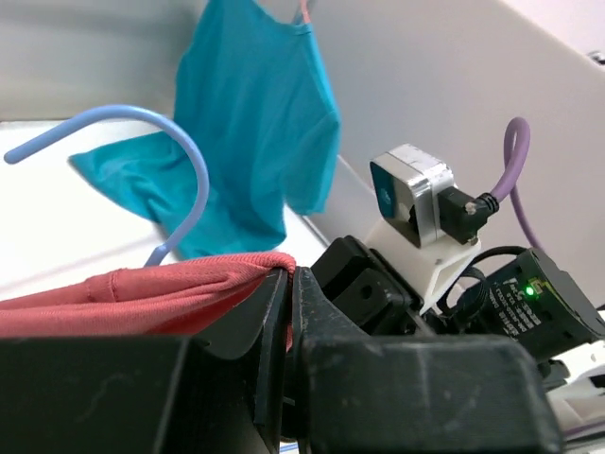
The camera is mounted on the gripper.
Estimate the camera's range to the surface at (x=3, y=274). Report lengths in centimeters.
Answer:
46.8cm
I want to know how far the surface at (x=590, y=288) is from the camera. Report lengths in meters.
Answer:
0.586m
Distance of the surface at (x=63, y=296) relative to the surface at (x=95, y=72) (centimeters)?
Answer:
67.7cm
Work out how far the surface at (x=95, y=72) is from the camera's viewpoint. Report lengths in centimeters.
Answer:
68.9cm
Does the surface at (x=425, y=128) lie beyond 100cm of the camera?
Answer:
no
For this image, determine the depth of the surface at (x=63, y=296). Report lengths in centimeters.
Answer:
17.1cm
